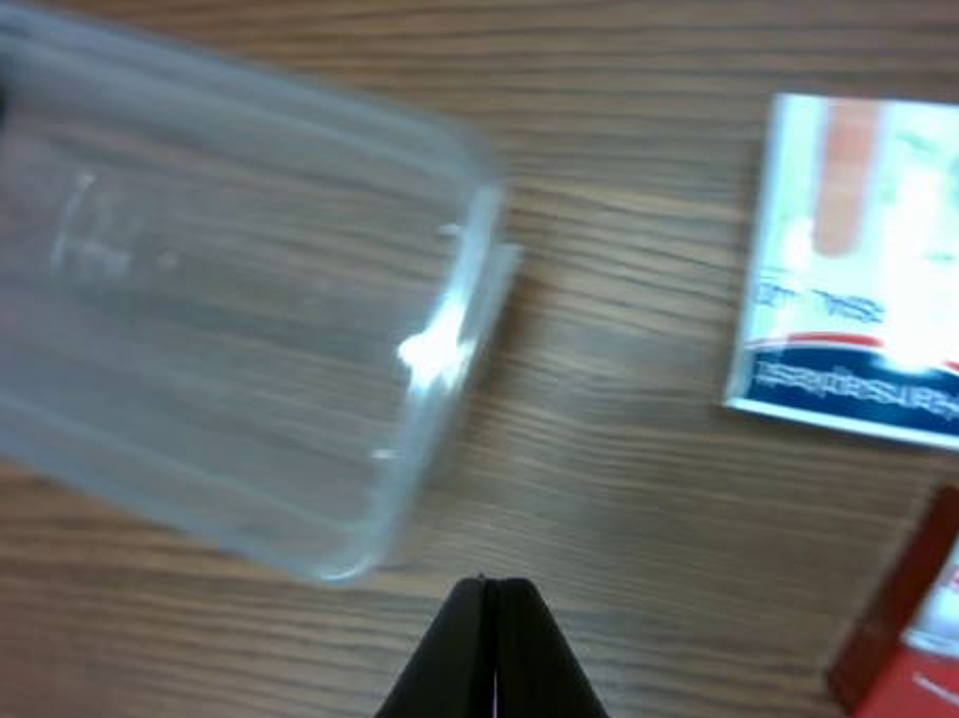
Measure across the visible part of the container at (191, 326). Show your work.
True size ≈ 20.9 cm
Edges: (64, 483), (187, 50)
Apparent size = √((187 - 64)² + (483 - 50)²) = 450 px
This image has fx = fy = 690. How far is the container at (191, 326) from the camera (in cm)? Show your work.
Depth = focal length × true size / apparent size = 690 × 20.9 / 450 = 32.0 cm
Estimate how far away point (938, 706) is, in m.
0.221
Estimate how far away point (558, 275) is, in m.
0.276
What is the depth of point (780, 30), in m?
0.258
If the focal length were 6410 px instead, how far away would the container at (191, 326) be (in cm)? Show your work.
Depth = focal length × true size / apparent size = 6410 × 20.9 / 450 = 297.7 cm
